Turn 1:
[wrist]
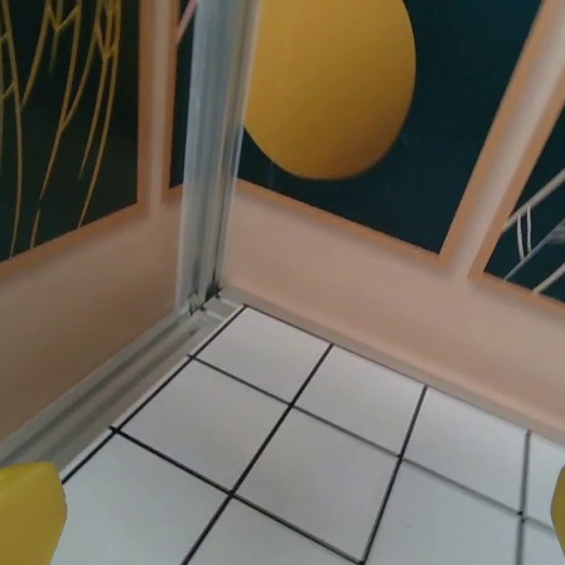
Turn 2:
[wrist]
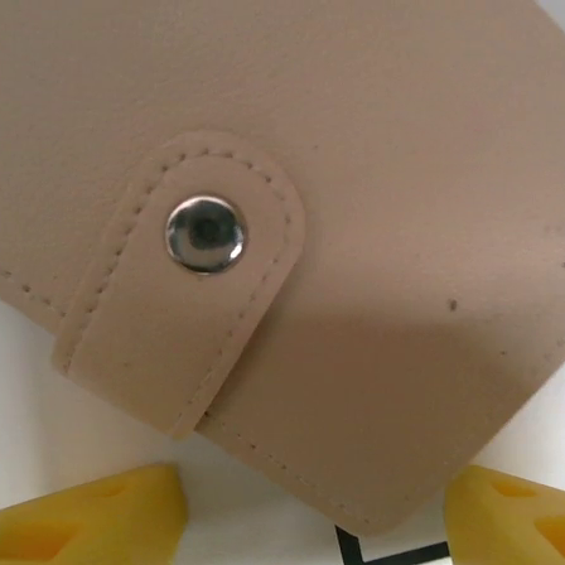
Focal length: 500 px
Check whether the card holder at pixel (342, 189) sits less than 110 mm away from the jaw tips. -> yep
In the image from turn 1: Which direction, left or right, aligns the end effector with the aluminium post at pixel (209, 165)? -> left
